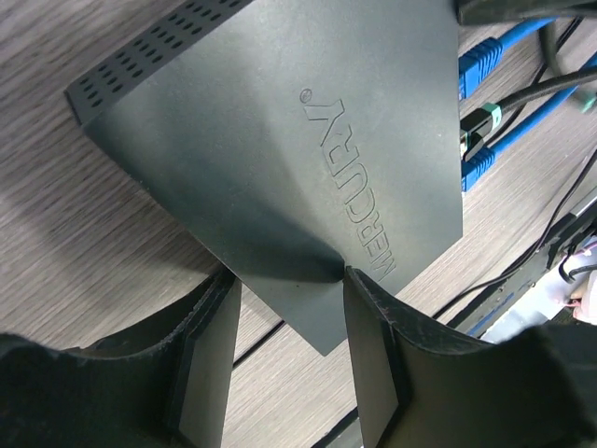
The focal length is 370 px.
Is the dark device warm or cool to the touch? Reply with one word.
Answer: Unknown
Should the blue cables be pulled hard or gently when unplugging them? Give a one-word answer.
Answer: Gently
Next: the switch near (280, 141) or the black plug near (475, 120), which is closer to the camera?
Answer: switch
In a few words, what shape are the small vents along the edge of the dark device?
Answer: Small rounded dots
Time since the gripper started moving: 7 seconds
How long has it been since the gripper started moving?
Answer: It has been 7 seconds since the gripper started moving.
